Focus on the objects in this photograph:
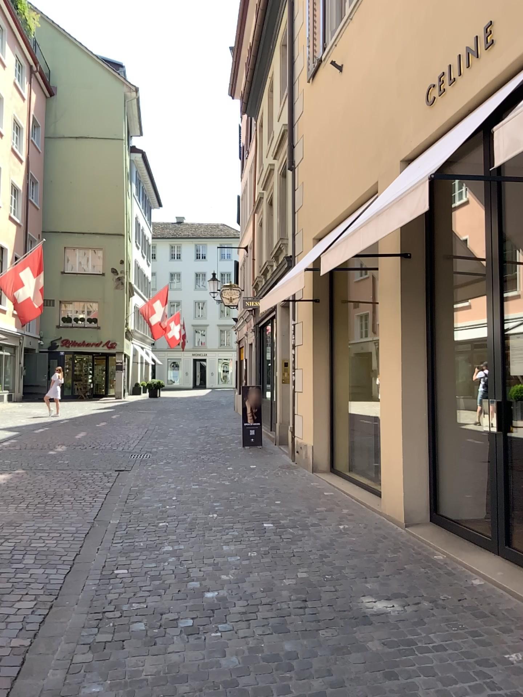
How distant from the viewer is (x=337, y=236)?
4.69 m

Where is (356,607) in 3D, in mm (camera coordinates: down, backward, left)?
(1619, -3609, -585)

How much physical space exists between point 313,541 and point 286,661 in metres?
1.96

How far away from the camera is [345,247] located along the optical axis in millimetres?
4512

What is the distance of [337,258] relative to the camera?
4.64 m

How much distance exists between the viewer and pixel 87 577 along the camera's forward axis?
4.20m

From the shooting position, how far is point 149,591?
3943 millimetres

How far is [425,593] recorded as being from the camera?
3805 mm

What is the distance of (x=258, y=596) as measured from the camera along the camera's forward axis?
12.5 feet

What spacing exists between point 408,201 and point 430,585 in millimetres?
2559

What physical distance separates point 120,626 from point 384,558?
2071 mm

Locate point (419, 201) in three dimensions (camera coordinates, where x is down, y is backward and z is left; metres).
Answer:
(-0.92, -3.69, -1.00)

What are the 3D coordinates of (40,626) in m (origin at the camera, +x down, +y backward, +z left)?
(1.66, -3.45, 1.32)

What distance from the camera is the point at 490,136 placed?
2.76m

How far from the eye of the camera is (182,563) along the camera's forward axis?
445 cm
